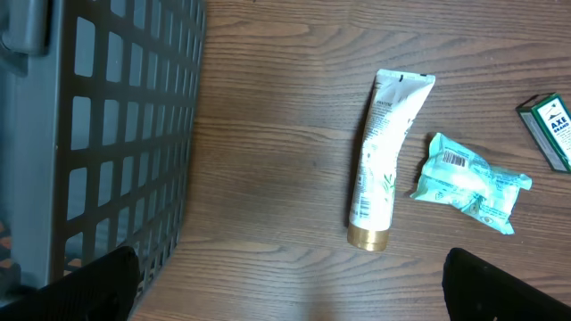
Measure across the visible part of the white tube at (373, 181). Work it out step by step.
Actual size ≈ 20.2 cm
Edges: (355, 245), (406, 73)
Apparent size = √((406 - 355)² + (245 - 73)²) = 179 px
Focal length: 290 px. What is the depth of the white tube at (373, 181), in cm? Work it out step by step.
Depth = focal length · actual size / apparent size = 290 · 20.2 / 179 = 32.7 cm
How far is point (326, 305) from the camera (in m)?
0.40
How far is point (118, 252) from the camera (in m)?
0.08
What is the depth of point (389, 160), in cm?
32.7
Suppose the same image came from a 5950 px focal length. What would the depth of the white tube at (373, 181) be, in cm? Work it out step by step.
Depth = focal length · actual size / apparent size = 5950 · 20.2 / 179 = 671.5 cm
